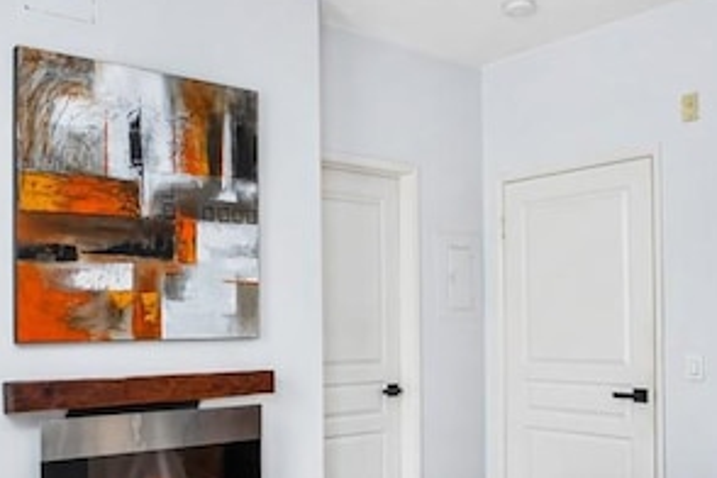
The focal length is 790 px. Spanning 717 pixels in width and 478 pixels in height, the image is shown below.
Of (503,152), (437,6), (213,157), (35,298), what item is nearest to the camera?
(35,298)

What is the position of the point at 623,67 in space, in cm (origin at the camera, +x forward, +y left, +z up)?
(409, -121, 78)

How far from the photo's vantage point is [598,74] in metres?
4.19

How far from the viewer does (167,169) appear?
114 inches

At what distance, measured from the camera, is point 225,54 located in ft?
10.4

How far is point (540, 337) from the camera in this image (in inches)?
169

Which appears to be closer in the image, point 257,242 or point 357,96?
point 257,242

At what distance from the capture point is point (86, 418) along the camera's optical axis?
257 cm

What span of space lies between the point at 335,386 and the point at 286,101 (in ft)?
4.63

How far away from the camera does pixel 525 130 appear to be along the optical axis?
4.47 meters

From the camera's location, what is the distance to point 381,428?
13.3ft

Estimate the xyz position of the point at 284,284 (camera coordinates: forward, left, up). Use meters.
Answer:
(3.25, 0.31, -0.19)

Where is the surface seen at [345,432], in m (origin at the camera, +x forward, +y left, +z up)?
(3.89, 0.07, -0.97)

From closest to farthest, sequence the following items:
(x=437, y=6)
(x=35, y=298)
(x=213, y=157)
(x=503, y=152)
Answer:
(x=35, y=298) < (x=213, y=157) < (x=437, y=6) < (x=503, y=152)

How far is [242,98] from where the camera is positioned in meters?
3.16

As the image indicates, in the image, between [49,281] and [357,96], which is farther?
[357,96]

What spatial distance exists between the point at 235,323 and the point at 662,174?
2.10 metres

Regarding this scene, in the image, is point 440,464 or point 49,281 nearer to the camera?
point 49,281

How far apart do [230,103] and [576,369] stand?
2208mm

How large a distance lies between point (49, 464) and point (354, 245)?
6.58ft

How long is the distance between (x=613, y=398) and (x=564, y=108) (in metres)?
1.47

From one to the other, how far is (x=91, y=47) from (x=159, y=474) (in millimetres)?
1561

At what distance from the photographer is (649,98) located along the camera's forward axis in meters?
3.99
